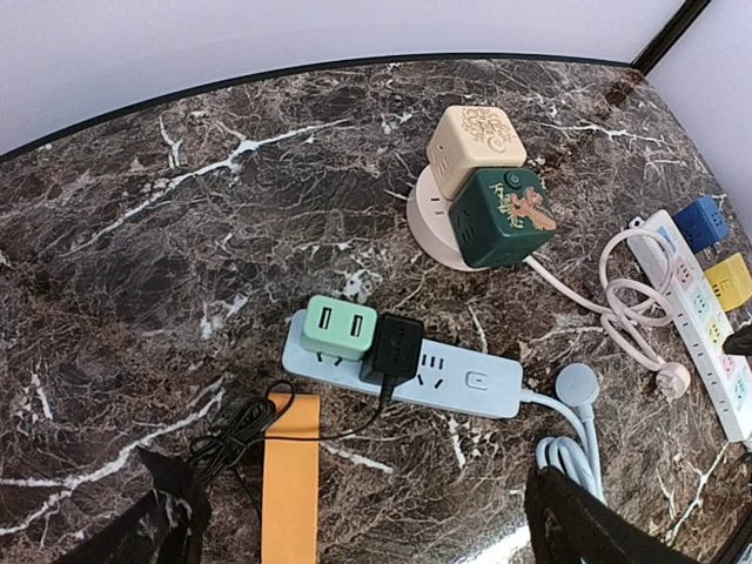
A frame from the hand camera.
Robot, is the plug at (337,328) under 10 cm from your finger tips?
No.
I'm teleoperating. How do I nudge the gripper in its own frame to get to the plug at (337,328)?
1.9 cm left, 2.6 cm down, 13.1 cm forward.
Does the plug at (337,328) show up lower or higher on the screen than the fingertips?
Higher.
